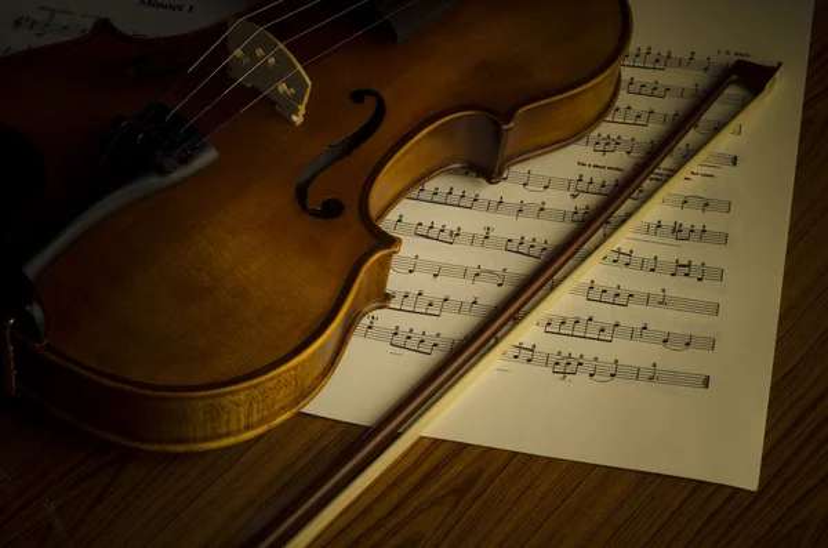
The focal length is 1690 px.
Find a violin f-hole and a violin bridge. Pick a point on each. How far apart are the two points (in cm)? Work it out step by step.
Violin f-hole: pixel (337, 155), depth: about 57.7 cm
Violin bridge: pixel (268, 68), depth: about 57.3 cm
Difference across the image: about 3.7 cm
Depth difference = 57.7 - 57.3 = 0.4 cm
Straight-line distance = sqrt(difference across the image^2 + depth difference^2) = sqrt(3.7^2 + 0.4^2) = 3.7 cm
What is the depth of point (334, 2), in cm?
61.0
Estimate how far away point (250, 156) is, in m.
0.565
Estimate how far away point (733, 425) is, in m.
0.591
